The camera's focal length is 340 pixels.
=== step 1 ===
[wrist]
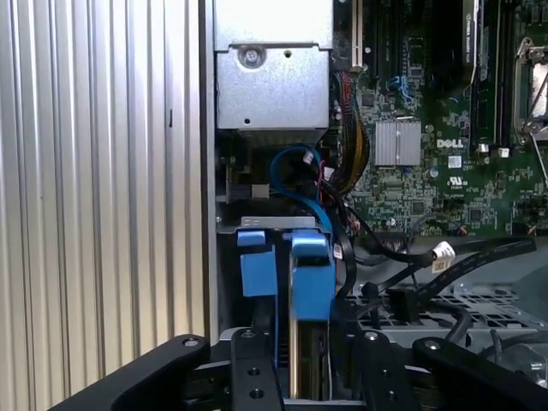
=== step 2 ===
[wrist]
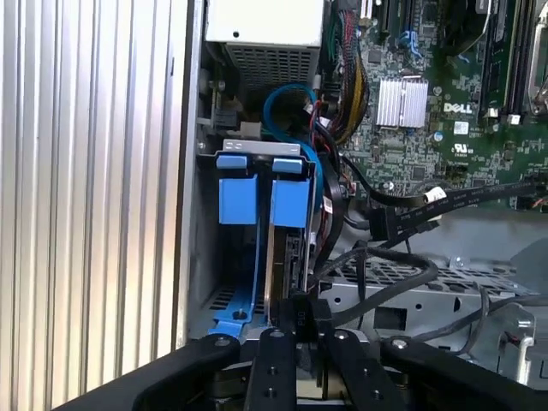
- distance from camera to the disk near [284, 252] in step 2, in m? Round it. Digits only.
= 0.20
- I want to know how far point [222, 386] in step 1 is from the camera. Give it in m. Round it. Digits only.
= 0.10
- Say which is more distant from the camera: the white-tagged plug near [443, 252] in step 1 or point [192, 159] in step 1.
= point [192, 159] in step 1
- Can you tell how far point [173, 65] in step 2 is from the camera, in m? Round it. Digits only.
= 0.35
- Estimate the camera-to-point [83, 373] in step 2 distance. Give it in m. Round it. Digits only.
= 0.37
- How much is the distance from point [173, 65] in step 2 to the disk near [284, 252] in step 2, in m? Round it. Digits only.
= 0.25
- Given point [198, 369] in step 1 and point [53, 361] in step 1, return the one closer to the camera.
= point [198, 369] in step 1
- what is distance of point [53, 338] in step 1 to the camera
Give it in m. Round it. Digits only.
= 0.37
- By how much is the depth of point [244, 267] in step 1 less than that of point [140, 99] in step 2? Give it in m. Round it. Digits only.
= 0.15
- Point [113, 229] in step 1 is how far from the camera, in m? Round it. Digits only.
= 0.36
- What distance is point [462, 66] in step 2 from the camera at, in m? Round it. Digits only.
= 0.31
